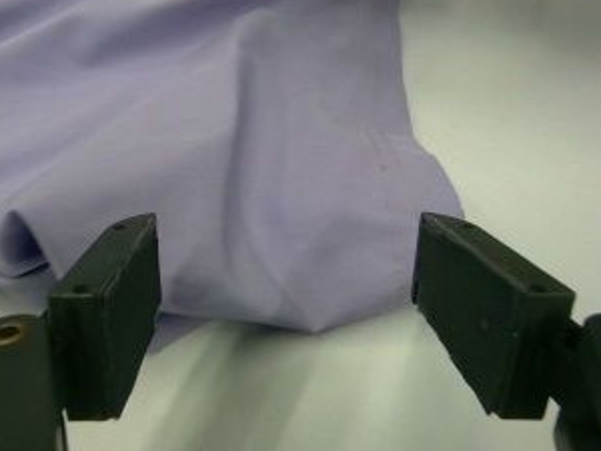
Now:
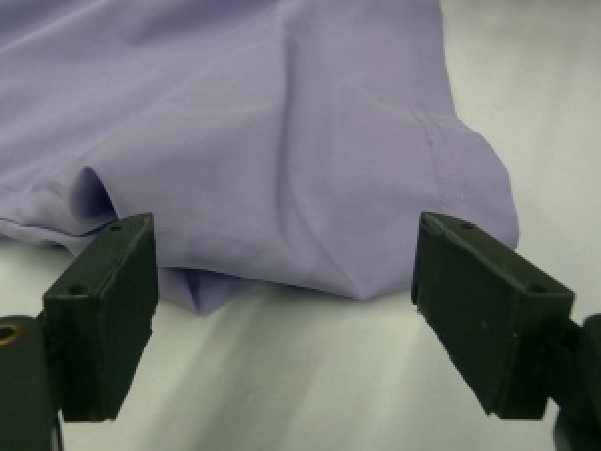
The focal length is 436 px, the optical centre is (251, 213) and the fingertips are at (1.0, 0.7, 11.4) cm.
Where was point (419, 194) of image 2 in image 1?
[371, 221]
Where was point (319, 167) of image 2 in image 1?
[272, 194]
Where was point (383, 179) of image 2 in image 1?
[336, 206]
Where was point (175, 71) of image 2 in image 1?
[127, 93]
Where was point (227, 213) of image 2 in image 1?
[169, 250]
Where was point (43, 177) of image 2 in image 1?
out of view
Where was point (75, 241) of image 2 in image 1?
[10, 284]
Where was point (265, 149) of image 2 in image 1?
[212, 179]
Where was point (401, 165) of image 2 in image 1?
[354, 191]
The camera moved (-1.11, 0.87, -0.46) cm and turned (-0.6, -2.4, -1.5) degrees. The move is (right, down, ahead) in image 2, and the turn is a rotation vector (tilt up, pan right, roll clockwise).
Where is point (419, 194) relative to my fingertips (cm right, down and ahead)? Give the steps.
In image 1: (371, 221)
Lens distortion: small
Corrected for the turn = (371, 221) rotated by (0.6, 2.4, 1.5) degrees = (391, 220)
Disparity in x = 391 - 419 = -28 px
Pixels from centre = 391 - 251 = 140 px
Depth = (focal length × move right - pixels from centre × move ahead) / disparity = (436 × (-1.11) - 140 × (-0.46)) / (-28) = (-483.96 - (-64.4)) / (-28) = -419.56 / (-28) = 15.0 cm
Right of the camera = (x - centre x) × depth / focal length = (419 - 251) × 15.0 / 436 = 5.8 cm
Down from the camera = (y - centre y) × depth / focal length = (194 - 213) × 15.0 / 436 = -0.7 cm
From the fingertips = (right, down, depth) - fingertips = (5.8, -0.7, 15.0) - (1.0, 0.7, 11.4) = (4.8, -1.4, 3.6) cm
If I closed now, would that point be between the fingertips? no
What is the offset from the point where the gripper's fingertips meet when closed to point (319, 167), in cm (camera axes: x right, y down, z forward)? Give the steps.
In image 1: (272, 194)
Lens distortion: small
Corrected for the turn = (272, 194) rotated by (0.6, 2.4, 1.5) degrees = (291, 190)
Disparity in x = 291 - 319 = -28 px
Pixels from centre = 291 - 251 = 40 px
Depth = (focal length × move right - pixels from centre × move ahead) / disparity = (436 × (-1.11) - 40 × (-0.46)) / (-28) = (-483.96 - (-18.4)) / (-28) = -465.56 / (-28) = 16.6 cm
Right of the camera = (x - centre x) × depth / focal length = (319 - 251) × 16.6 / 436 = 2.6 cm
Down from the camera = (y - centre y) × depth / focal length = (167 - 213) × 16.6 / 436 = -1.8 cm
From the fingertips = (right, down, depth) - fingertips = (2.6, -1.8, 16.6) - (1.0, 0.7, 11.4) = (1.6, -2.5, 5.2) cm
If I closed now, would that point be between the fingertips? no
